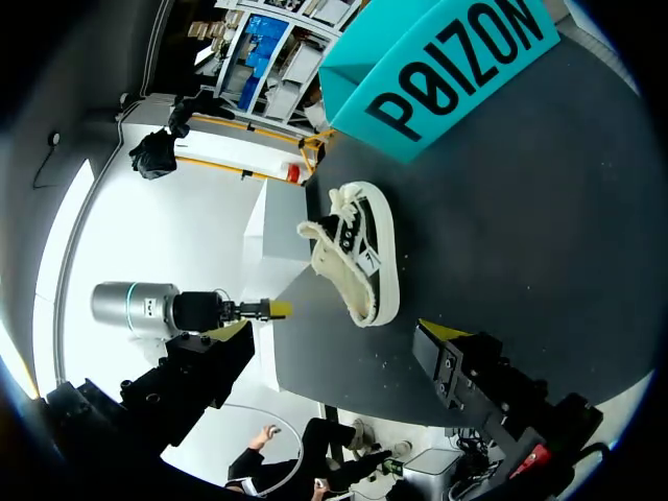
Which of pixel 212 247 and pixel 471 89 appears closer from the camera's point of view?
pixel 471 89

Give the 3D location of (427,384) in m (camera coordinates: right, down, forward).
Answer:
(0.128, 0.189, 0.241)

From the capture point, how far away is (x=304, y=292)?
0.621 metres

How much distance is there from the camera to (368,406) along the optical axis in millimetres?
322

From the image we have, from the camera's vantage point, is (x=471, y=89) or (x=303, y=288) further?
(x=303, y=288)

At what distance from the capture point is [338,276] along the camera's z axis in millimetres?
354

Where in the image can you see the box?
[449, 63]

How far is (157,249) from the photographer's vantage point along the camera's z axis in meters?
1.352

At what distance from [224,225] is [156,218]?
662 mm

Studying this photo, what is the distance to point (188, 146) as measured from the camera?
1794mm

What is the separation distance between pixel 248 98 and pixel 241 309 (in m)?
2.338

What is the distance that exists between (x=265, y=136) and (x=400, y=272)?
2337mm

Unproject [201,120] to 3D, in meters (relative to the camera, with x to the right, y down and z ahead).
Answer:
(-1.310, -1.251, 1.618)

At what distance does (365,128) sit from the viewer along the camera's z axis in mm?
274

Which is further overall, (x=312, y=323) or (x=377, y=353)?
(x=312, y=323)

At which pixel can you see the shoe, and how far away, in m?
(360, 256), 0.325 m

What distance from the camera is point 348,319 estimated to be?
425 mm

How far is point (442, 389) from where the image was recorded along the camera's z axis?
0.069 metres

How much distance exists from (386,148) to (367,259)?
0.570 ft
